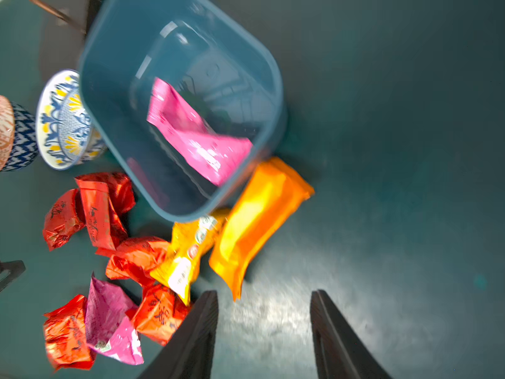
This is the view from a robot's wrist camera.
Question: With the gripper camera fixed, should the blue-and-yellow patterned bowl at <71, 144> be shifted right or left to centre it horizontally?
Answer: Right

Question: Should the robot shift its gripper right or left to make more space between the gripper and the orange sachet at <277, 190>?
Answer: Left

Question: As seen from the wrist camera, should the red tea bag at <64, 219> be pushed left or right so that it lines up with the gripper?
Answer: Right

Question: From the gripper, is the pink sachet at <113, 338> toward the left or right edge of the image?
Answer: Left

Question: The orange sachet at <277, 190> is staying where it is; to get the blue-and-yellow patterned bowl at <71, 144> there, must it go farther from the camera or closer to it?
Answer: Closer

